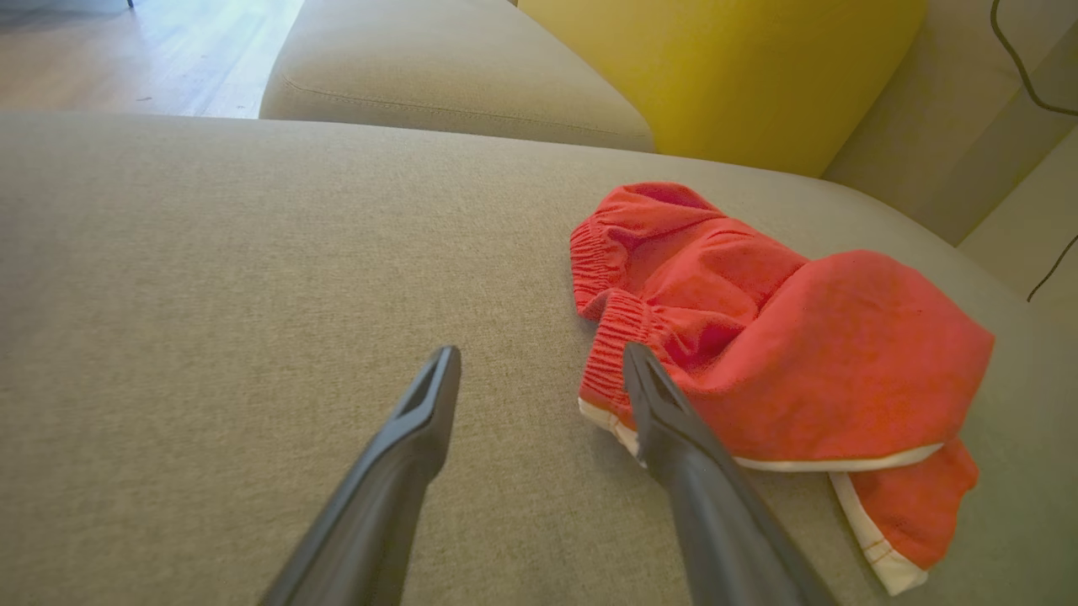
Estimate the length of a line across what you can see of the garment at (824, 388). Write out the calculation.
True size: about 21.1 cm
Edge pixels: (570, 249), (976, 472)
Size in the image = sqrt((976 - 570)^2 + (472 - 249)^2) = 463 px
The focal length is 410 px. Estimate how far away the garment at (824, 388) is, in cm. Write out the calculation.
Distance from the camera = focal length * true size / size in the image = 410 * 21.1 / 463 = 18.7 cm
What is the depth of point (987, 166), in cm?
60.0
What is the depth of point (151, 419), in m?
0.131
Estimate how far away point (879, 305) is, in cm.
20.8
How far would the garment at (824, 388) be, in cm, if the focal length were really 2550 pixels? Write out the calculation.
Distance from the camera = focal length * true size / size in the image = 2550 * 21.1 / 463 = 116.2 cm
